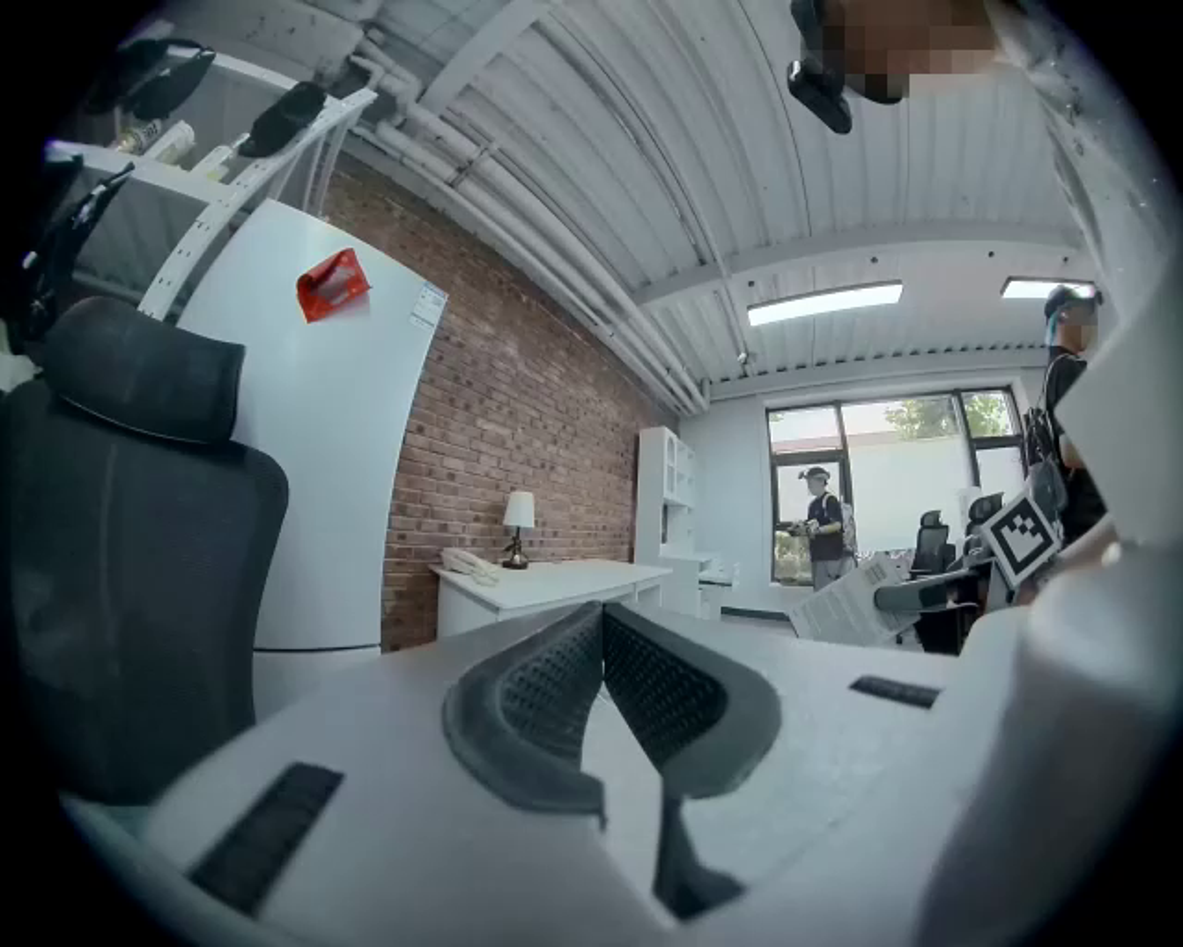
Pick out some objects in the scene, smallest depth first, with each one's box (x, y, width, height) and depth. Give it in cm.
1. white telephone: [440, 549, 59, 37], 101.6 cm
2. white table lamp: [503, 490, 31, 80], 132.3 cm
3. white cabinet: [634, 427, 78, 189], 237.4 cm

